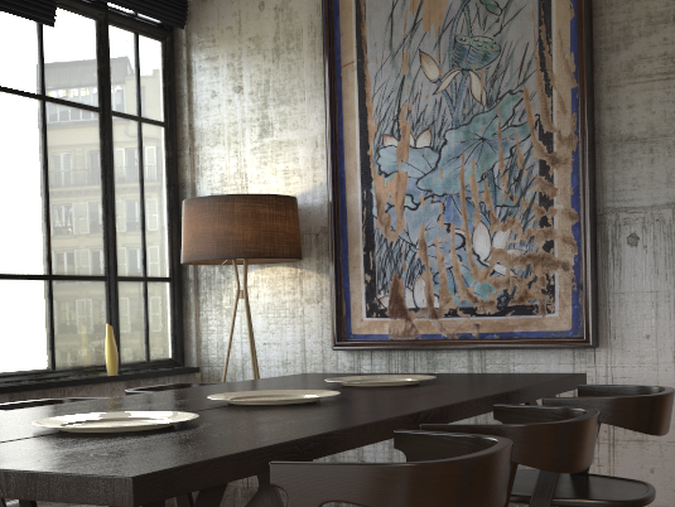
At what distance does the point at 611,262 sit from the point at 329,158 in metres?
1.83

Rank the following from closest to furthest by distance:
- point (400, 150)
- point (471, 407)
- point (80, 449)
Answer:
point (80, 449), point (471, 407), point (400, 150)

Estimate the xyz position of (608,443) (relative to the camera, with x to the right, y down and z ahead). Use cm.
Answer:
(152, 107, 629)

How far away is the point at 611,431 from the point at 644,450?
0.67ft

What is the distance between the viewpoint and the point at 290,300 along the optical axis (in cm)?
726

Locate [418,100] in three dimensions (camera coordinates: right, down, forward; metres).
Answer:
(0.48, -0.91, 6.83)

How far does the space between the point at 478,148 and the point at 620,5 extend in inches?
42.3

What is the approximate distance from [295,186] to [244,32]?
110cm

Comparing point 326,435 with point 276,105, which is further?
point 276,105

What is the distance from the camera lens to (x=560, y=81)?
21.1ft

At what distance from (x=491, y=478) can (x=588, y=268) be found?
3663 millimetres

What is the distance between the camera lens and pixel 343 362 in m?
7.06

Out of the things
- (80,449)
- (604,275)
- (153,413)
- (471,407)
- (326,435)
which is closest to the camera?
(80,449)

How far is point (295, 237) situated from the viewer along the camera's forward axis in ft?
22.4

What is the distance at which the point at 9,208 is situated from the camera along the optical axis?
618 cm

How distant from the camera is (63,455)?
2.77 meters

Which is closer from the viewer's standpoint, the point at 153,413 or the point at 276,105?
the point at 153,413

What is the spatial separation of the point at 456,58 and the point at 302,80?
1067 mm

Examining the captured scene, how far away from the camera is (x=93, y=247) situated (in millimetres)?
6812

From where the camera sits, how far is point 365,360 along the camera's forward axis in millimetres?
6997

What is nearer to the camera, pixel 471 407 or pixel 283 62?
pixel 471 407

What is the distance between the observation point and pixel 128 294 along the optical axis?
7081mm

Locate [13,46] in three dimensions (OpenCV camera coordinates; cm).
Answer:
(-182, -116, 630)
